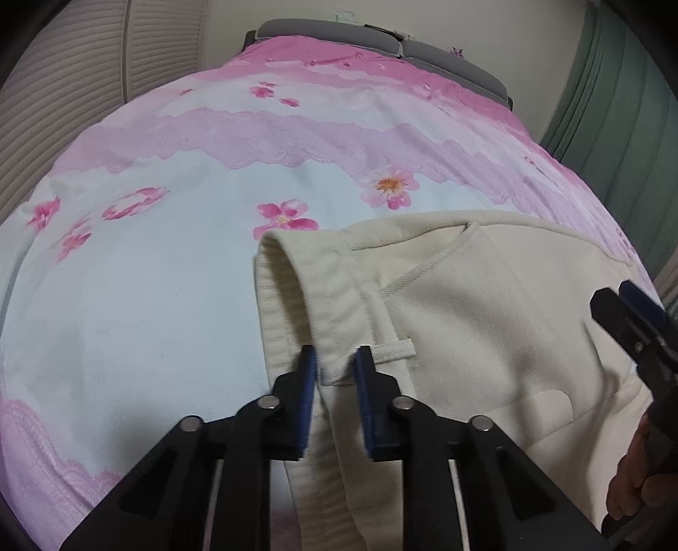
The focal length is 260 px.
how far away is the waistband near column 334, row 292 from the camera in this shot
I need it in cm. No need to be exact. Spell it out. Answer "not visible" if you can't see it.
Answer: twelve centimetres
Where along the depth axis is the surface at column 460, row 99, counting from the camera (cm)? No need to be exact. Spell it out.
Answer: eighty-seven centimetres
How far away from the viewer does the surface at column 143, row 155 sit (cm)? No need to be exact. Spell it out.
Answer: nineteen centimetres
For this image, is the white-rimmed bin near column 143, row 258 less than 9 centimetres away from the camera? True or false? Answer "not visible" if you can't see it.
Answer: not visible
